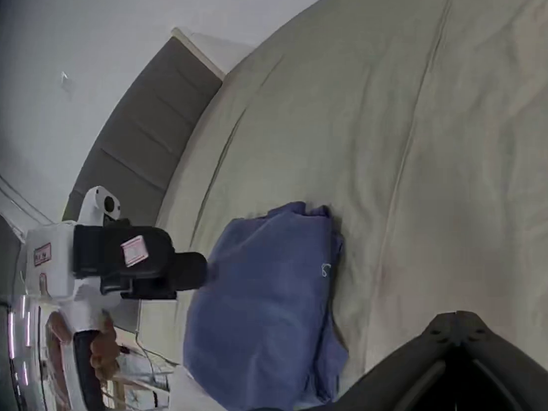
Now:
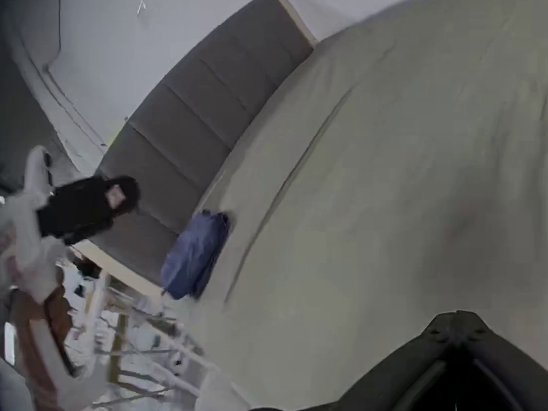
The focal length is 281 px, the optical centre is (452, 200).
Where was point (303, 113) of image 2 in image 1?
[214, 142]
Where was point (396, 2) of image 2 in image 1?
[286, 21]
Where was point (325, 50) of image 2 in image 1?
[230, 80]
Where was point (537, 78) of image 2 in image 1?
[369, 58]
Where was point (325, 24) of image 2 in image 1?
[229, 56]
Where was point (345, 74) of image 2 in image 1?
[242, 99]
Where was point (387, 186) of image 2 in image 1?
[263, 178]
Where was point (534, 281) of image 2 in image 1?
[348, 214]
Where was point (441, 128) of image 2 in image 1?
[299, 121]
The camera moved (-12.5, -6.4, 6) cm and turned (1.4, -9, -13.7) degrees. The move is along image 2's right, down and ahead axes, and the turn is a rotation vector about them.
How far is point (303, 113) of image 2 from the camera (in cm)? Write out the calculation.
Same point in image 1: (214, 142)
Lens distortion: too large to triangulate
Depth ≈ 57.7 cm
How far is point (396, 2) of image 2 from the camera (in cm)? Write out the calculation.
Same point in image 1: (286, 21)
Lens distortion: too large to triangulate
Depth ≈ 90.8 cm
